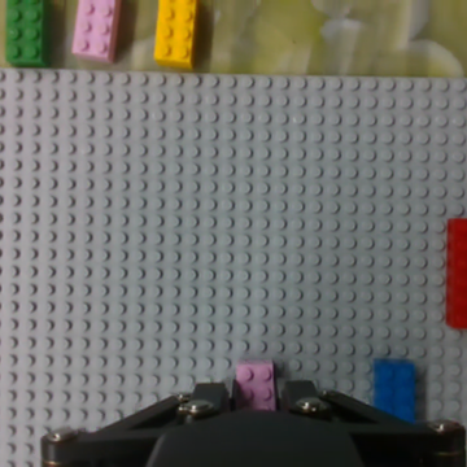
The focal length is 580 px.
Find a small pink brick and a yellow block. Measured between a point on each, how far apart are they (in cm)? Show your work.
Small pink brick: at (94, 44), depth ≈ 25.3 cm
Yellow block: at (171, 38), depth ≈ 25.3 cm
Offset across the image ≈ 3.3 cm
Depth offset = 25.3 − 25.3 = 0.0 cm
Straight-line distance = √(offset across the image² + depth offset²) = √(3.3² + 0.0²) = 3.3 cm
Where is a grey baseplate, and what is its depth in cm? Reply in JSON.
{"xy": [127, 228], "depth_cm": 26.0}
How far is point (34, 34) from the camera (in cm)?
25.1
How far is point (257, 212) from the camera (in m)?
0.261
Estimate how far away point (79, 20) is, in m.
0.255
